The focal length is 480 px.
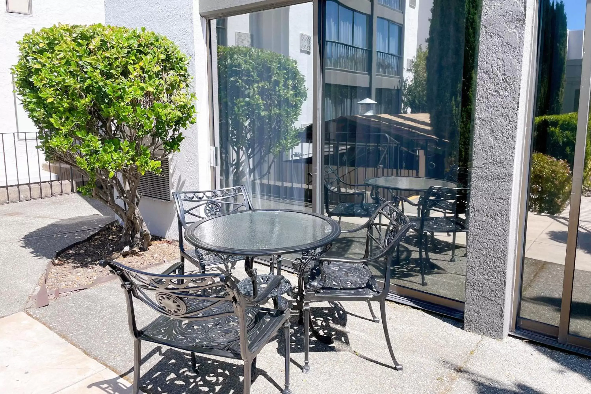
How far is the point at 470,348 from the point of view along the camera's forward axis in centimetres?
316

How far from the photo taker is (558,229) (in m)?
3.12

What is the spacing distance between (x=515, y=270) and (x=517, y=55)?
56.0 inches

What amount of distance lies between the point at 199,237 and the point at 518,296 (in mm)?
2208

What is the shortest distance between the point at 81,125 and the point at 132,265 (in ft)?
4.75

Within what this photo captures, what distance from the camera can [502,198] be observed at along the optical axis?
3.10m

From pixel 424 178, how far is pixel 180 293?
222 centimetres

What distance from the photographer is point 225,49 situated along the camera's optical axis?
4969 mm

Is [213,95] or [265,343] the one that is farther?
[213,95]

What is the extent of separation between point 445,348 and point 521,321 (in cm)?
62

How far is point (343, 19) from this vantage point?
13.1ft

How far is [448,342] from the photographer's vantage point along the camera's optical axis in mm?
3244

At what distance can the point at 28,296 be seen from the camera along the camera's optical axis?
13.5 feet

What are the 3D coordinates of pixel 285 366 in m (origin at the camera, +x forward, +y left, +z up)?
(2.88, 0.06, -1.02)

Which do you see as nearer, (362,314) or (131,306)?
(131,306)

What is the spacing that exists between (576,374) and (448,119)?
1.83 metres

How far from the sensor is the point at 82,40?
14.1 feet

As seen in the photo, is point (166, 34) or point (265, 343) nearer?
point (265, 343)

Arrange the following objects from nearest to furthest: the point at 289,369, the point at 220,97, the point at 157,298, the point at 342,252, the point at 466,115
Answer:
the point at 157,298 < the point at 289,369 < the point at 466,115 < the point at 342,252 < the point at 220,97

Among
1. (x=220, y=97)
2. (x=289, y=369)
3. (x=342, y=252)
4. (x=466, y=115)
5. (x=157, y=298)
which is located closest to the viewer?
(x=157, y=298)

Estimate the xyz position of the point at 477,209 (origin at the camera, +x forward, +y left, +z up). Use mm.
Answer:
(3217, -1222, -85)

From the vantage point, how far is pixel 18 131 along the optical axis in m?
9.33

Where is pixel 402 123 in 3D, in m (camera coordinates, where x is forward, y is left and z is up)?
(3.74, -0.84, 0.57)
